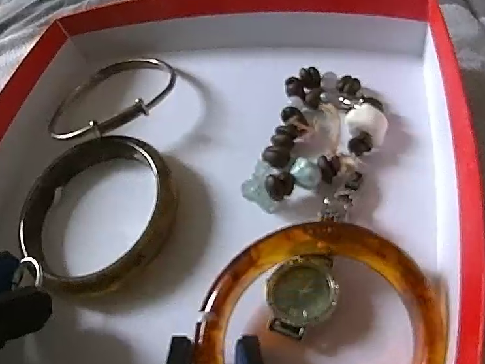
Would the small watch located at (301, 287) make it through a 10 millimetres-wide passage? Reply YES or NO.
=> NO.
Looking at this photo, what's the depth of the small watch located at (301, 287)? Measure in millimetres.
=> It's about 125 millimetres away.
